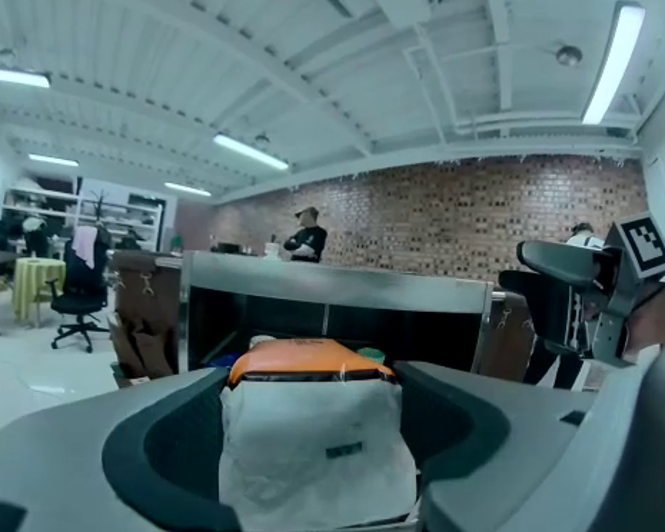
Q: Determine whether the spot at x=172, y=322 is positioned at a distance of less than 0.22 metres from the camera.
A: No
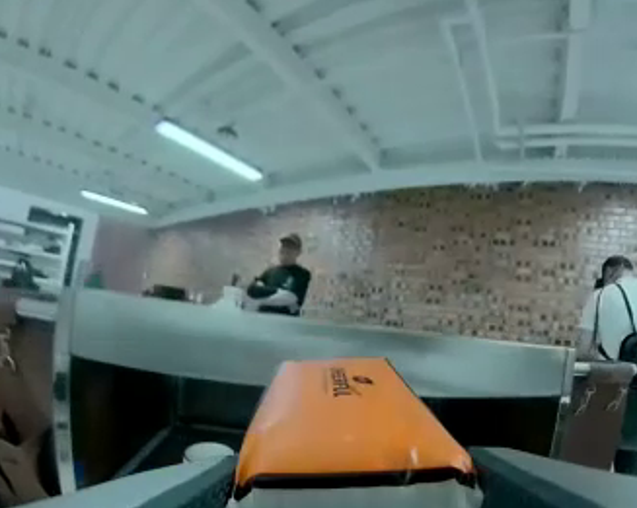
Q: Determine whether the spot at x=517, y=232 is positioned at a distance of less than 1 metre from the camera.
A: No
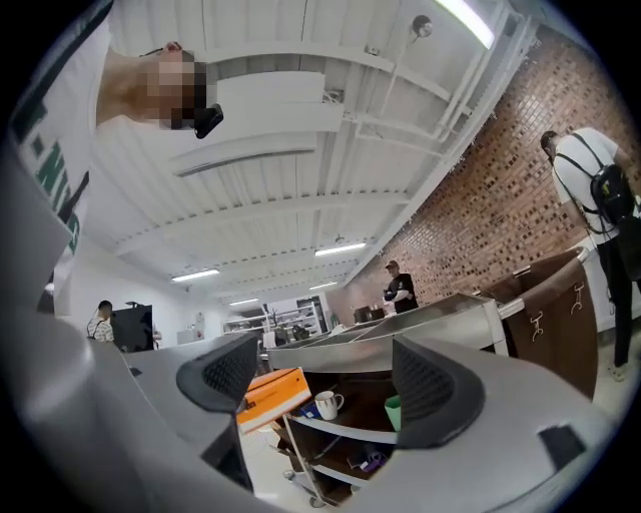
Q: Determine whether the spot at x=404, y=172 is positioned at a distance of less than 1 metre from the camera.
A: No
